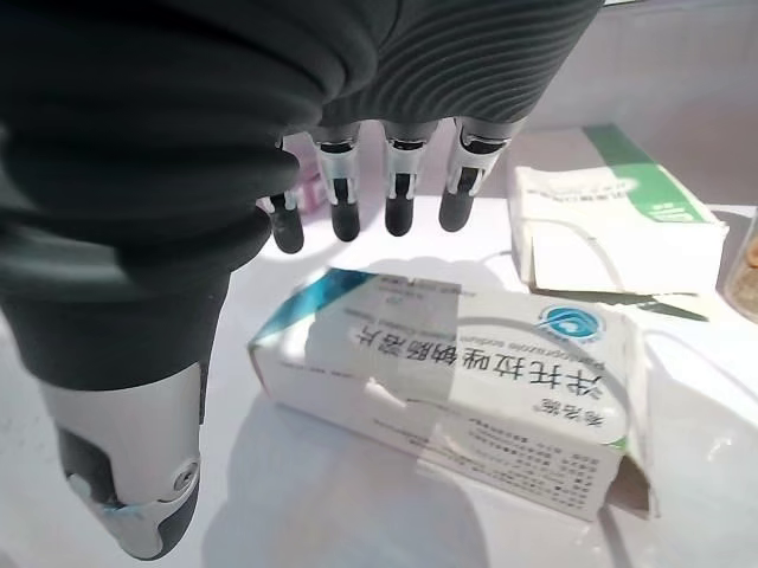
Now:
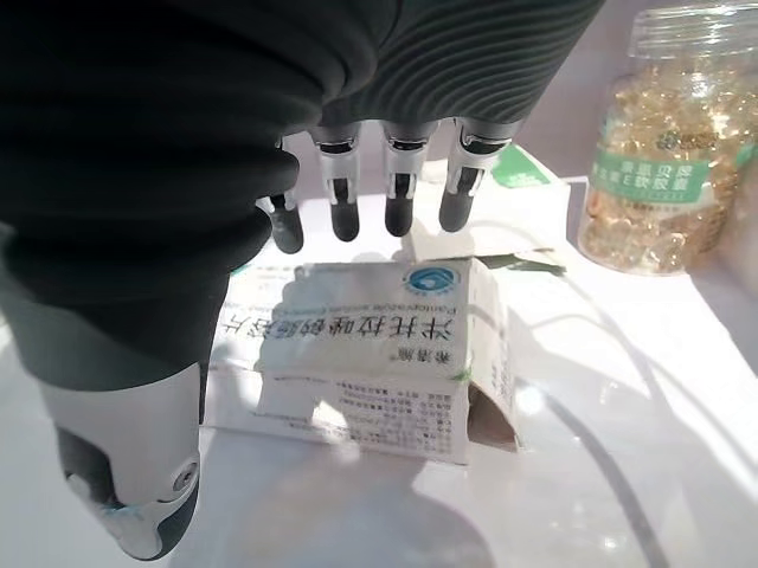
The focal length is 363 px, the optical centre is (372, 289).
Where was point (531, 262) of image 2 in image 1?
[668, 306]
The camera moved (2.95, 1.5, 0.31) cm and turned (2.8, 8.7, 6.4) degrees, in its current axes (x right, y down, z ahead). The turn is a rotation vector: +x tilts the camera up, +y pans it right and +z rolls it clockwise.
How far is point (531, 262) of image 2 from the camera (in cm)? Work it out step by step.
Match in image 1: (668, 306)
Lens distortion: small
With the camera's turn undone = (668, 306) rotated by (-2.8, -8.7, -6.4) degrees = (587, 294)
Shift in x = 587 - 531 = 56 px
Pixels from centre = 587 - 372 = 215 px
Depth = (focal length * move right - pixels from centre * move ahead) / shift = (363 * 2.95 - 215 * 0.31) / 56 = (1070.85 - 66.65) / 56 = 1004.2 / 56 = 17.9 cm
